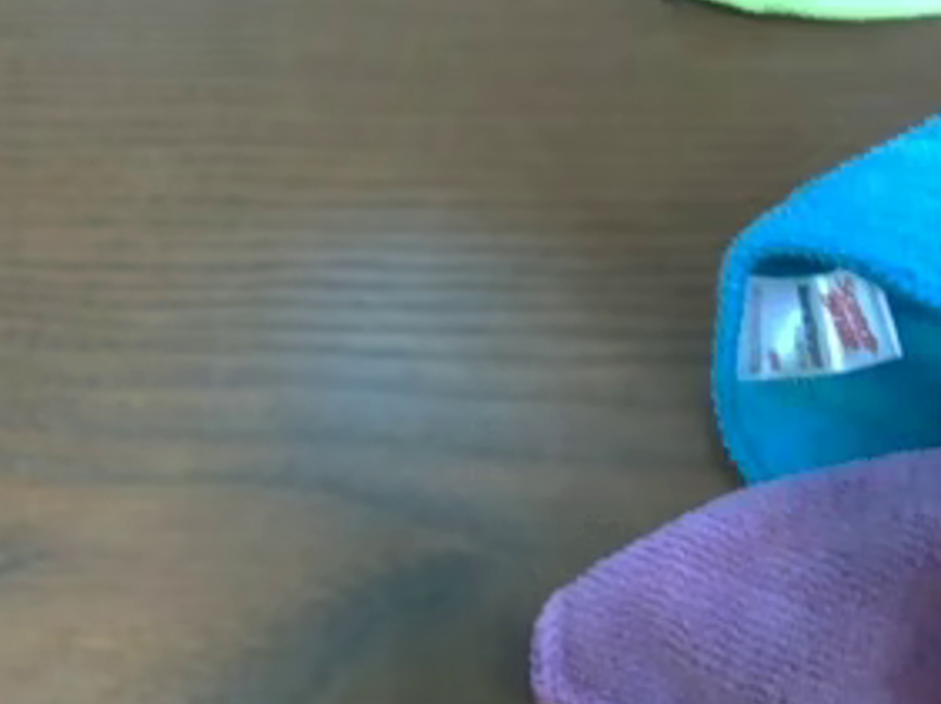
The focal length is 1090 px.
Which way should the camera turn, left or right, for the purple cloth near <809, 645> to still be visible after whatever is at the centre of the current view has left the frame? right
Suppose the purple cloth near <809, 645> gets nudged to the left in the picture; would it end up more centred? yes
